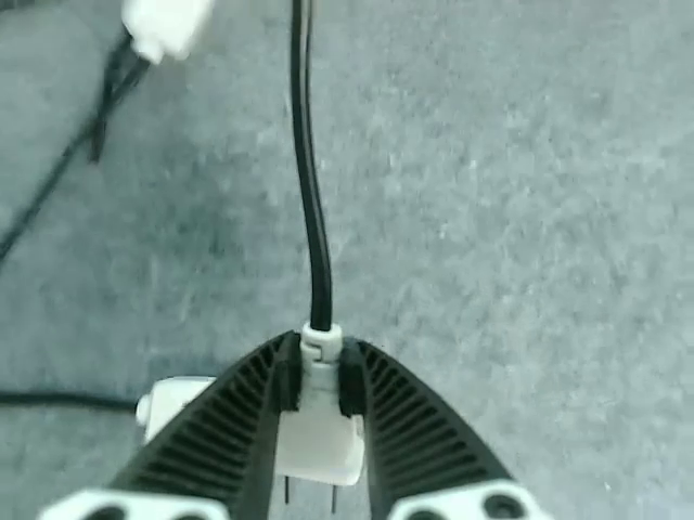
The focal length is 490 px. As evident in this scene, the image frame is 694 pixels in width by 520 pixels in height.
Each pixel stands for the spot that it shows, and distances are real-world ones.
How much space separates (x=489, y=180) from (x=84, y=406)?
0.684ft

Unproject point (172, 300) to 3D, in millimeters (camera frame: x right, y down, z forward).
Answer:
(-84, 18, 222)

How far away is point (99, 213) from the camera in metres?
0.229

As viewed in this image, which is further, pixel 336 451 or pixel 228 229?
pixel 228 229

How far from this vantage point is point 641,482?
205mm

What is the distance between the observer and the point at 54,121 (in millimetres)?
237

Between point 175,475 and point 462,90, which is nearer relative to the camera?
point 175,475

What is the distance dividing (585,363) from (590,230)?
0.060 meters

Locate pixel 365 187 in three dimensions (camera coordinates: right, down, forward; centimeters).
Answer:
(0.4, -3.4, 22.8)

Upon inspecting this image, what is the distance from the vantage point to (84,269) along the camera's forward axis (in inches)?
8.88

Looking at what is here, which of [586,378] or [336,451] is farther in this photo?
[586,378]

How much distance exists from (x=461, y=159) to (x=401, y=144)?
0.029 m

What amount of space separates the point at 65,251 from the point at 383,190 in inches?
5.89

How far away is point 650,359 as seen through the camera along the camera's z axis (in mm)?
212

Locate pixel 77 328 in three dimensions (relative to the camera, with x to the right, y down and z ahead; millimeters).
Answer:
(-126, 31, 221)

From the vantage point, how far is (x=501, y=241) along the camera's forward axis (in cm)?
22.3

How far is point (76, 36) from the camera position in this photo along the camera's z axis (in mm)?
244

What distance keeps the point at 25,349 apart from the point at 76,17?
0.540 feet

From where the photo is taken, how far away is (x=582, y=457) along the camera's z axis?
20.8 centimetres

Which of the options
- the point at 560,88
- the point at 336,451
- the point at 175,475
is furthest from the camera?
the point at 560,88

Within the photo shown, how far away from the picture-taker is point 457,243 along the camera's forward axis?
0.223 metres

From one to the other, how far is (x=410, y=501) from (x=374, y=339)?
0.140 meters

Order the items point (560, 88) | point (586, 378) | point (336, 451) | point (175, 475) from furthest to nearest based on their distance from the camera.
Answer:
1. point (560, 88)
2. point (586, 378)
3. point (336, 451)
4. point (175, 475)
